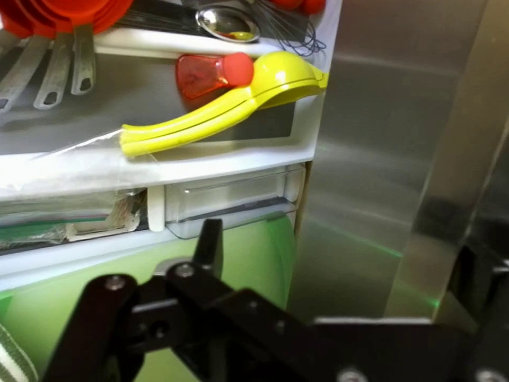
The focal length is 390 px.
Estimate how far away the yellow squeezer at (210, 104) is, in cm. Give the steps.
Real size: about 20.8 cm
Edges: (120, 140), (313, 65)
Apparent size = sqrt((313 - 120)^2 + (140 - 65)^2) = 207 px
Distance = focal length * real size / apparent size = 390 * 20.8 / 207 = 39.2 cm
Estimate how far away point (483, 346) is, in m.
0.077
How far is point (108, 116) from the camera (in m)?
0.352
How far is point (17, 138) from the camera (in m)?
0.314
